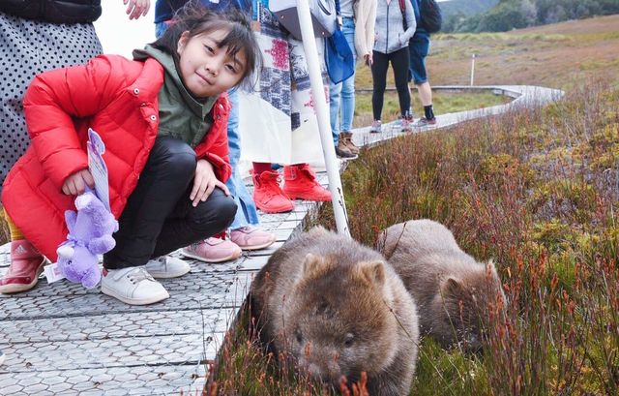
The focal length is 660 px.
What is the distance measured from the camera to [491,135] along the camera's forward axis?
8.35 meters

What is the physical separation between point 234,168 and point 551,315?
2.26 meters

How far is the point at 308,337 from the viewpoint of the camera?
2748 millimetres

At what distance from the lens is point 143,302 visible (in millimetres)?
3150

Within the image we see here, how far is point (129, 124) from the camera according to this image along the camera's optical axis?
3.11m

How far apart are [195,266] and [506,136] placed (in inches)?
219

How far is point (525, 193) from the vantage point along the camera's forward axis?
5.64 metres

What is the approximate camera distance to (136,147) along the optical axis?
309 cm

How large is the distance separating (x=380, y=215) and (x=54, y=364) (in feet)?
9.71

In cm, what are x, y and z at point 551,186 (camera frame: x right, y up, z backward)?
(194, 9, -530)

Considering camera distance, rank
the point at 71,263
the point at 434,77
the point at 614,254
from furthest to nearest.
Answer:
the point at 434,77, the point at 614,254, the point at 71,263

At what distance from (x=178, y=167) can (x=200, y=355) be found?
40.2 inches

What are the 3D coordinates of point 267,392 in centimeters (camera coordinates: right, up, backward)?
(-15, -71, -240)

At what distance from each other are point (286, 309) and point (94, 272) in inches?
33.7

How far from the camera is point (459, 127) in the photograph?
33.7 feet

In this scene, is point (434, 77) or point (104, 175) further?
point (434, 77)

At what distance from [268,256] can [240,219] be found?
0.33 meters

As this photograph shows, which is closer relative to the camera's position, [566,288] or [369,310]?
[369,310]

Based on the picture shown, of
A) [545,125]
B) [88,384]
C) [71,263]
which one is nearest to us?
[88,384]

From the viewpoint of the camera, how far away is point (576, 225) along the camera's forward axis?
454 cm

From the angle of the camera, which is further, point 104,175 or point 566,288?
point 566,288

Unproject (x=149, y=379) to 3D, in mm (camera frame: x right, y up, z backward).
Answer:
(-573, -648, -2365)

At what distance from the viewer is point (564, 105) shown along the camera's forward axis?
36.5ft
